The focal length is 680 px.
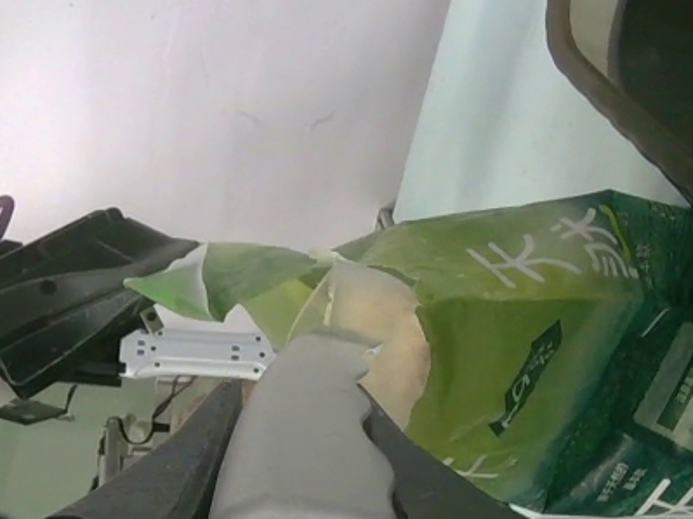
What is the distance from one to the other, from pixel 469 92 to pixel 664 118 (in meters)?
0.429

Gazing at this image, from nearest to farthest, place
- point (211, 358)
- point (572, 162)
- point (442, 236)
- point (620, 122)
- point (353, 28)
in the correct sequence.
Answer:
point (442, 236)
point (620, 122)
point (572, 162)
point (211, 358)
point (353, 28)

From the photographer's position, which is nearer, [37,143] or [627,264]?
[627,264]

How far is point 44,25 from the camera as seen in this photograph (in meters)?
0.829

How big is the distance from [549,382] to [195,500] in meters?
0.196

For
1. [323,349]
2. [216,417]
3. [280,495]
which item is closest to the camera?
[280,495]

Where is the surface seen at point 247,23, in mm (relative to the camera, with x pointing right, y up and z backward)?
(-125, 295, -867)

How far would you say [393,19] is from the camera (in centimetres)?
88.8

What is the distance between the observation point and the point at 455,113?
793 millimetres

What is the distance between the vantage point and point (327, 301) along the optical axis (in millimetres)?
178

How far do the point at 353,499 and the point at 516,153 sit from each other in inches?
22.99

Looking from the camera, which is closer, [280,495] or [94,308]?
[280,495]

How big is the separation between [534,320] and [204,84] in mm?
753

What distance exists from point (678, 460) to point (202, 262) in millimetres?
209

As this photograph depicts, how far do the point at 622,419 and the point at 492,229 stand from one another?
101 millimetres

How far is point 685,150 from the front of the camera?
275mm

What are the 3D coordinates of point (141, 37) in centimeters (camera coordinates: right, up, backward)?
(-25.8, 27.8, -85.6)

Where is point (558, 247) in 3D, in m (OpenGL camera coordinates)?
(0.075, 0.004, -0.247)

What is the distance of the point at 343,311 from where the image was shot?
0.570 feet

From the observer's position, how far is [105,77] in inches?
34.44

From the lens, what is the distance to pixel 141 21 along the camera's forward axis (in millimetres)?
846

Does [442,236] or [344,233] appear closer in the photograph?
[442,236]

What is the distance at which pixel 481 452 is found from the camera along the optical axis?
24.9 cm
